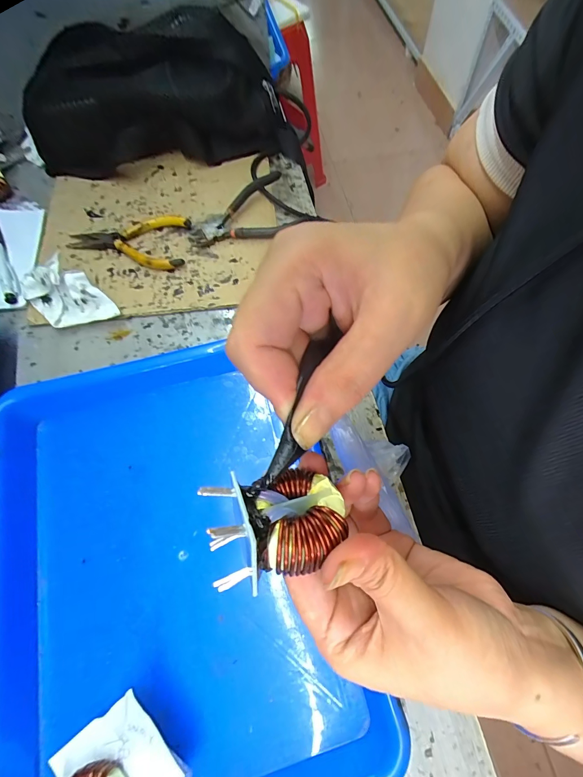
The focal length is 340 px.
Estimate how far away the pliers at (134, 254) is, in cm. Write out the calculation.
Edge pixels: (69, 246), (184, 263)
Real span across the line of sight ~ 12.5 cm
Apparent span = sqrt((184 - 69)**2 + (263 - 246)**2) = 116 px
Depth = focal length * real span / apparent span = 340 * 12.5 / 116 = 36.6 cm
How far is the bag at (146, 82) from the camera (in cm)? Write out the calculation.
Edge pixels: (23, 99), (275, 87)
Real span across the line of sight ~ 27.8 cm
Apparent span = sqrt((275 - 23)**2 + (99 - 87)**2) = 252 px
Depth = focal length * real span / apparent span = 340 * 27.8 / 252 = 37.5 cm
